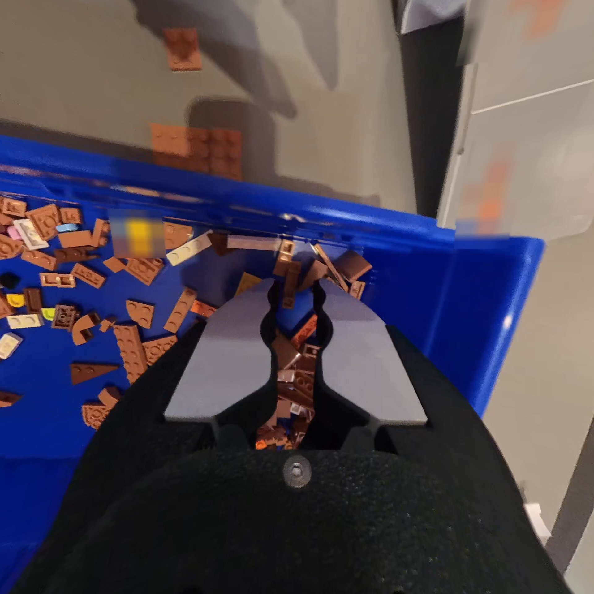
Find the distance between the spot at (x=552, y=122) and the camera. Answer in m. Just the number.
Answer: 0.128
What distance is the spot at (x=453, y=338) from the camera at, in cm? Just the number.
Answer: 9.6
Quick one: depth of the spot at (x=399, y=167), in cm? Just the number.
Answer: 16.0
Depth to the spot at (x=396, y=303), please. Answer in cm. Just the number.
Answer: 13.1
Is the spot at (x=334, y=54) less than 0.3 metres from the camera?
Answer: Yes.
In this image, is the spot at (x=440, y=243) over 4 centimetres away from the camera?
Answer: Yes.
